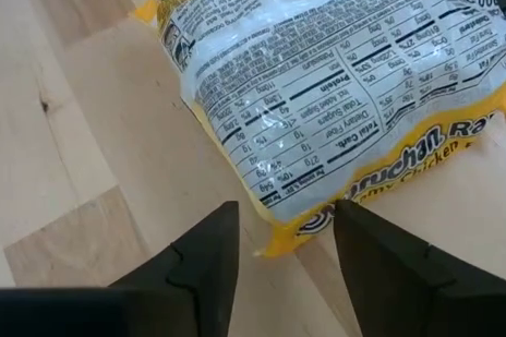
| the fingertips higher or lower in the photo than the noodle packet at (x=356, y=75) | Lower. |
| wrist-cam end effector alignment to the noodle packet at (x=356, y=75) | 1.9 centimeters right; 4.1 centimeters up. |
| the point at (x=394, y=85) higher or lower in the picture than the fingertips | Higher. |
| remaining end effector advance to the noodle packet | 1.2 centimeters. |
